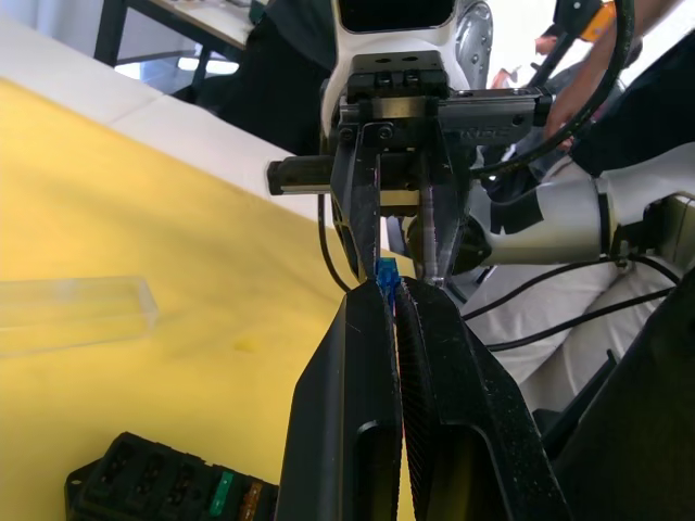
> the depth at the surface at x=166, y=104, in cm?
60.1 centimeters.
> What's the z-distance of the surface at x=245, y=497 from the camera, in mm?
200 millimeters.
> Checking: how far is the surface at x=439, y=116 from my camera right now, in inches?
5.9 inches.
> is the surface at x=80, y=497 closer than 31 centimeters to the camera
Yes.
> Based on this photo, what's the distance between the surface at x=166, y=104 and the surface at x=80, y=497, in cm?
54.8 centimeters.
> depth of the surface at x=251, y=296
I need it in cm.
35.4 centimeters.
